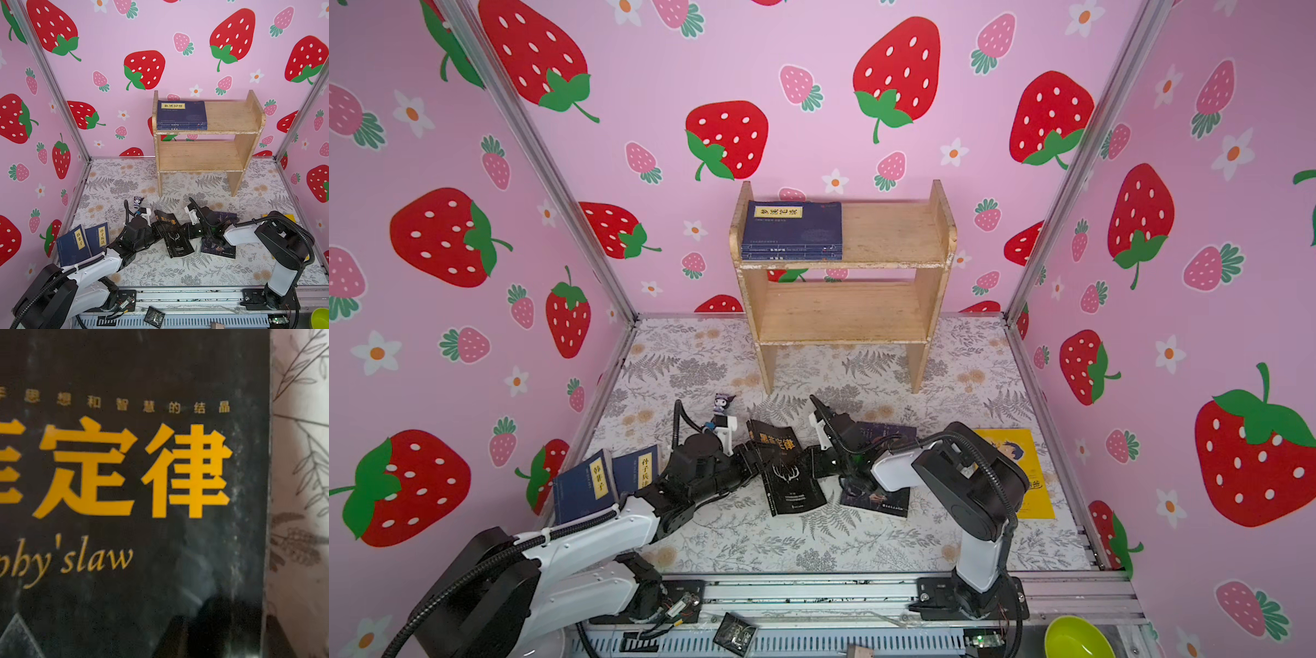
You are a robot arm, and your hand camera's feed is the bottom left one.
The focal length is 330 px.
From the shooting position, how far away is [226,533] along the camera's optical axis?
104 mm

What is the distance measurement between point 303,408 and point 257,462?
0.02m

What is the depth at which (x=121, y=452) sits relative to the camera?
104 millimetres

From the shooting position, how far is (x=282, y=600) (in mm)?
103

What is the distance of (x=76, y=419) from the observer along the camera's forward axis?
0.10 meters

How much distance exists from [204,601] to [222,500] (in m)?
0.03

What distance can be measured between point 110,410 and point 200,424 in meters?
0.03

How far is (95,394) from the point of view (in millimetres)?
105

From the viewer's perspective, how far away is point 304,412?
3.94 inches

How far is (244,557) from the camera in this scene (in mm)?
101

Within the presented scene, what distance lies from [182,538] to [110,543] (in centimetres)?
2.1

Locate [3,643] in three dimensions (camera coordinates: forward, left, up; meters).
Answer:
(0.094, 0.038, -0.034)

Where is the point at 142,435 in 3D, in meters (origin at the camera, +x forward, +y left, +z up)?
(0.106, 0.007, 0.017)

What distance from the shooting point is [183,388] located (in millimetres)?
110

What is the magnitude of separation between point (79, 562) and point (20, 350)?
60 millimetres

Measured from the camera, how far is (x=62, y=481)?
0.10 metres

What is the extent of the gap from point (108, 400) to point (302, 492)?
6.7 cm

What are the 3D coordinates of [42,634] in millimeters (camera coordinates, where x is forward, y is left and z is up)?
(97, 30, -33)
